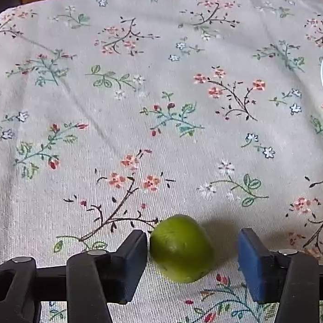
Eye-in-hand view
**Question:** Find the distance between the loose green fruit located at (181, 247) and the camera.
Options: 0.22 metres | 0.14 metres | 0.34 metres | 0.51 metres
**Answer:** 0.14 metres

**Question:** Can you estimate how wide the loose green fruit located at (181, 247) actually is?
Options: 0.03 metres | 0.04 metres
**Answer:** 0.03 metres

